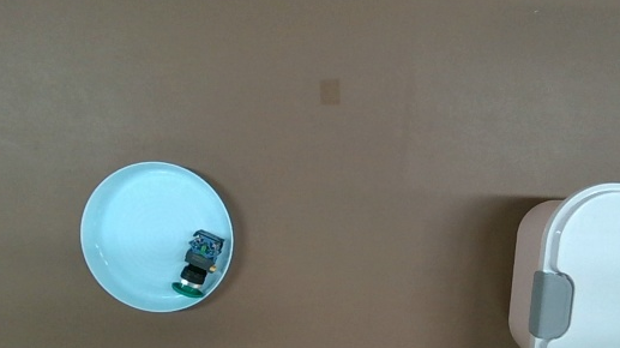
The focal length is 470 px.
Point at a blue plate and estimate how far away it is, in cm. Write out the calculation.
Pixel: (131, 237)
Opposite edges: (102, 182), (212, 292)
Size in pixels = √((212 − 102)² + (292 − 182)²) = 156 px
Real size ≈ 18.7 cm
Depth = focal length × real size / size in pixels = 470 × 18.7 / 156 = 56.3 cm
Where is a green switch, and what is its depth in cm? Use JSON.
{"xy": [199, 271], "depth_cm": 56.4}
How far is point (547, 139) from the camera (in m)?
0.57
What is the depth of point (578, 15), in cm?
55.5
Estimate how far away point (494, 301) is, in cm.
60.2
